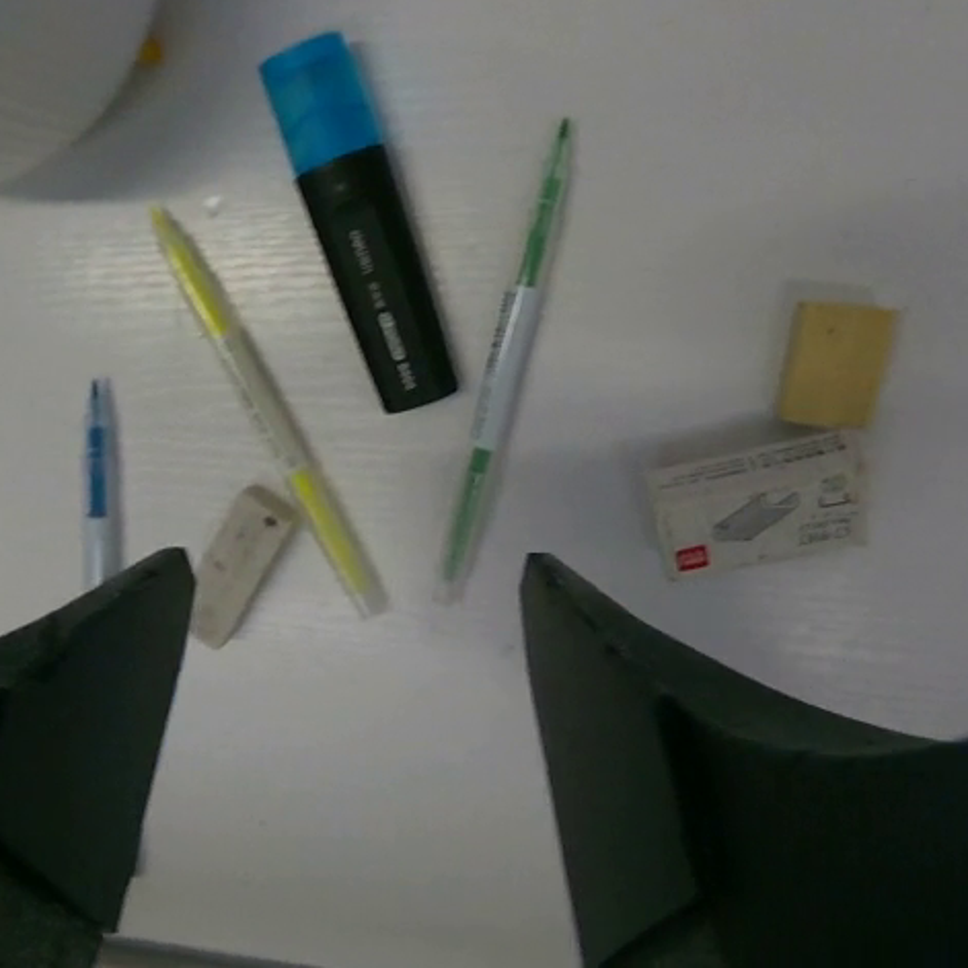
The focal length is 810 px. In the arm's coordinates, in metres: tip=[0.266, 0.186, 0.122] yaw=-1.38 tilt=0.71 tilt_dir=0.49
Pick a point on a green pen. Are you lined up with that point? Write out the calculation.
Green pen: at (518, 319)
Going straight down, the gripper lands at: (449, 465)
Error right in the picture ≈ 0.020 m
Error up in the picture ≈ 0.045 m
Picture right, in the arm's axes = (cos(yaw), sin(yaw)) = (cos(-1.38), sin(-1.38)) = (0.190, -0.982)
Picture up, in the arm's axes = (-sin(yaw), cos(yaw)) = (0.982, 0.190)
Move = error right × picture right + error up × picture up = 0.020 × (0.190, -0.982) + 0.045 × (0.982, 0.190) = (0.048, -0.011) m
Goal = tip + move = (0.266, 0.186) + (0.048, -0.011) = (0.314, 0.175) m
Distance to move = √(0.048² + (-0.011)²) = 0.049 m
Lined up (within 0.02 m)? 0.049 ≥ 0.02, so no
